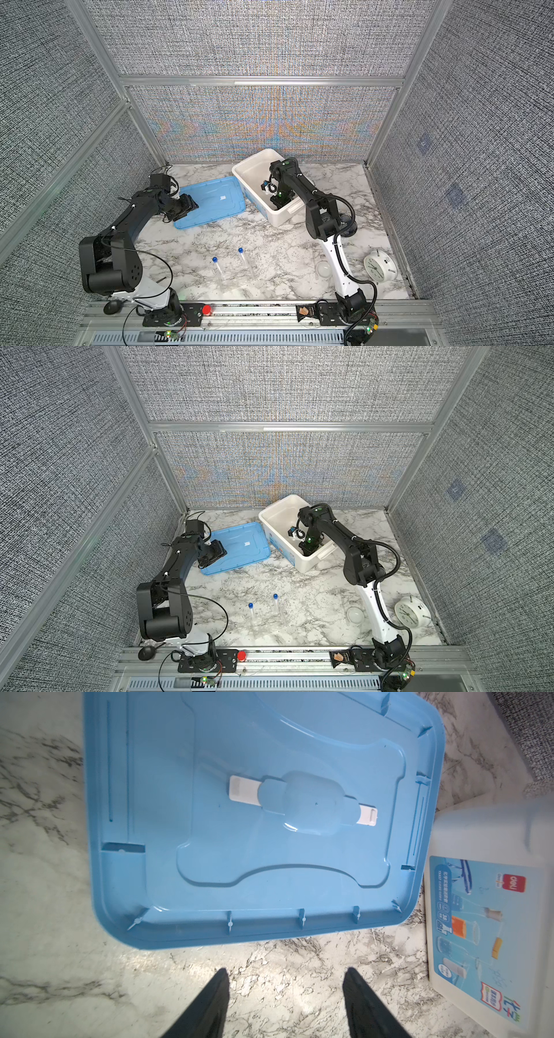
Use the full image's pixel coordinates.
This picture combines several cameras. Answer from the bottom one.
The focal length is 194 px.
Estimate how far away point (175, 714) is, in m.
0.139
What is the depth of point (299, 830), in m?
0.191
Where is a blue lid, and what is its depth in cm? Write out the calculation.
Location: (270, 842)
Edges: (87, 820), (432, 820)
Size in the image = 432 − 87 = 345 px
Physical size ≈ 34.3 cm
Depth = focal length × physical size ÷ size in the image = 194 × 34.3 ÷ 345 = 19.3 cm
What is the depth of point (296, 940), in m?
0.216
